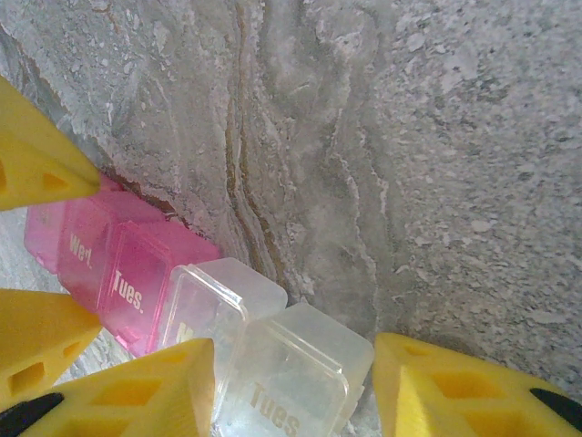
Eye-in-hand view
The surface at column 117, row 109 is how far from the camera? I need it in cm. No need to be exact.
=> Approx. 14 cm
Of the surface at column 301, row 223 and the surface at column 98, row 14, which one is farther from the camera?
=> The surface at column 98, row 14
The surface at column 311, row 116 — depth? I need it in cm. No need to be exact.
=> Approx. 10 cm
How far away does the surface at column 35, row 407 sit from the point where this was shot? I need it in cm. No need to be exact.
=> Approx. 6 cm
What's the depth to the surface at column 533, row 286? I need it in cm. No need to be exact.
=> Approx. 8 cm
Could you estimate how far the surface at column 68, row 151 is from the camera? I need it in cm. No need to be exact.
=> Approx. 10 cm
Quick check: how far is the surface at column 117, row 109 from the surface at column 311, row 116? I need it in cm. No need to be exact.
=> Approx. 9 cm
